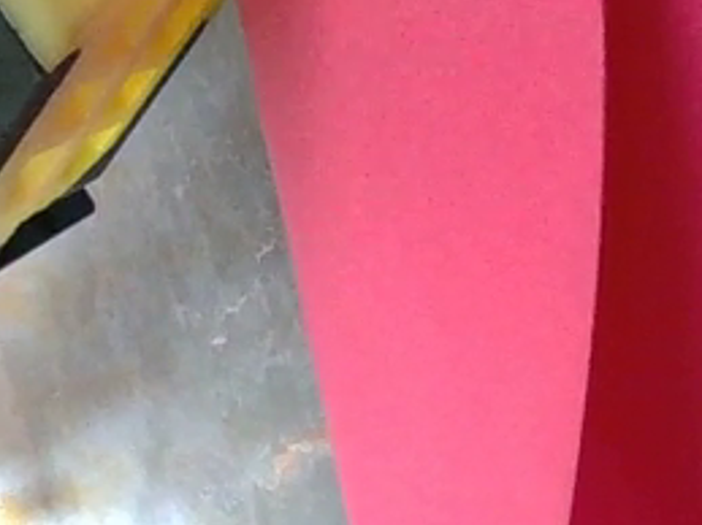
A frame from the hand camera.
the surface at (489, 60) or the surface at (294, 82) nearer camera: The surface at (489, 60)
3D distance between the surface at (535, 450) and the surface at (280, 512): 11.7 centimetres
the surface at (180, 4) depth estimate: 14.4 centimetres
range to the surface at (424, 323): 13.3 centimetres
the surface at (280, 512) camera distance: 22.3 centimetres
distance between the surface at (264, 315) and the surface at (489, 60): 9.9 centimetres
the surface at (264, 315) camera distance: 19.4 centimetres
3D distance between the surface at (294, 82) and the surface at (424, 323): 4.0 centimetres
